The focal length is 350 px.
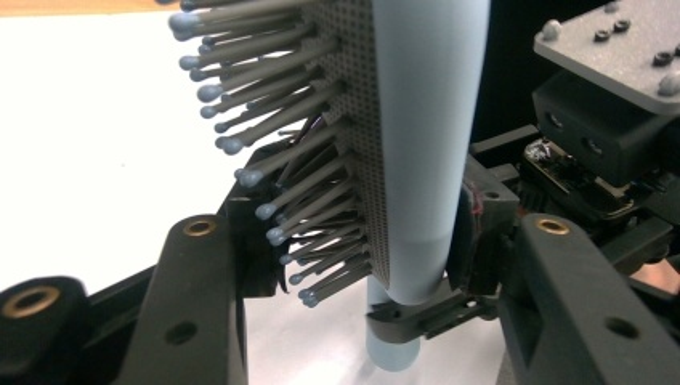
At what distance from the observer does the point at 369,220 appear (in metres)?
0.085

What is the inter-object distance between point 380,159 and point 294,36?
0.096 feet

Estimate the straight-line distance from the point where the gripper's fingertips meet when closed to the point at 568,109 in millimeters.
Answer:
88

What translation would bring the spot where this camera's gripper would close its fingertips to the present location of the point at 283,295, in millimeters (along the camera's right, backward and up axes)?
(-42, -119, -72)

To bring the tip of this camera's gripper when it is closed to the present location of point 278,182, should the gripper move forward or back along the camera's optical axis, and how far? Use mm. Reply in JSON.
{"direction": "back", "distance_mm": 25}

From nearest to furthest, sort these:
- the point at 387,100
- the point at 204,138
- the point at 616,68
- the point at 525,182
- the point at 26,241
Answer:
the point at 387,100
the point at 616,68
the point at 525,182
the point at 26,241
the point at 204,138

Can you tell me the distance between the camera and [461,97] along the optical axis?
60mm

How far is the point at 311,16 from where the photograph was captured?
6.6 cm

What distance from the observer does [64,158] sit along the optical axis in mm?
237

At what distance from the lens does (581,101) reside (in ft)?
0.418

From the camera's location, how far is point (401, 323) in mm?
133

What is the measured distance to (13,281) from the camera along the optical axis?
0.178m

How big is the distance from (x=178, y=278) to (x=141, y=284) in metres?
0.016

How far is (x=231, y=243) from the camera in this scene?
0.074 metres

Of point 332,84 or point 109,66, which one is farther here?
point 109,66

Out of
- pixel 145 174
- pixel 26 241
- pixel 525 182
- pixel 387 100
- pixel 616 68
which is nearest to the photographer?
pixel 387 100

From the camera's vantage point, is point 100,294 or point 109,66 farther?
point 109,66

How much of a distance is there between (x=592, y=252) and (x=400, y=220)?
0.126 feet

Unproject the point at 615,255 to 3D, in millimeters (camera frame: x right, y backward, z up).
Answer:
(98, -123, -22)

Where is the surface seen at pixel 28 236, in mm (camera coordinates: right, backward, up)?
(-176, -195, -25)

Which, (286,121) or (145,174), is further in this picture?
(145,174)

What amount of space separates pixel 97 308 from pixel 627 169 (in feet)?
0.529

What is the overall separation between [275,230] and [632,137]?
120mm

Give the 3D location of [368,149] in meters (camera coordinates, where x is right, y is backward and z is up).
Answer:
(0.006, -0.072, 0.009)

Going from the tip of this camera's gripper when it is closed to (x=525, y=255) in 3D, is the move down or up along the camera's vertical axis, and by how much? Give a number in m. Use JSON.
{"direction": "down", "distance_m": 0.018}

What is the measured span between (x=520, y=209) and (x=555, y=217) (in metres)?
0.096

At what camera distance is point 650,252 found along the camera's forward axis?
0.129 meters
